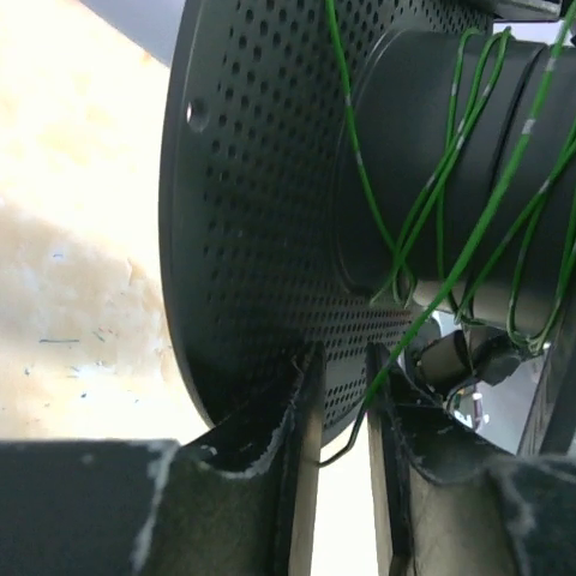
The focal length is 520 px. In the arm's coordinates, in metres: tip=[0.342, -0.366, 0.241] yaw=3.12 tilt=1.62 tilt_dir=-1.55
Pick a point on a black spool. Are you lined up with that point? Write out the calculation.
Black spool: pixel (402, 93)
Where the gripper would land if lowered straight down: (342, 355)
Gap right in the picture: about -0.026 m (measured parallel to the ground, though from here the point appears right of the landing spot)
Gap up in the picture: about 0.037 m
Picture right, in the arm's axes = (cos(yaw), sin(yaw)) = (cos(3.12), sin(3.12)) = (-1.000, 0.022)
Picture up, in the arm's axes = (-sin(yaw), cos(yaw)) = (-0.022, -1.000)
Move = gap right * picture right + gap up * picture up = -0.026 * (-1.000, 0.022) + 0.037 * (-0.022, -1.000) = (0.025, -0.038) m
Target = tip + move = (0.342, -0.366) + (0.025, -0.038) = (0.367, -0.404) m
Length of the move = sqrt(0.025^2 + (-0.038)^2) = 0.045 m
Lined up (within 0.02 m)? 0.045 >= 0.02, so no
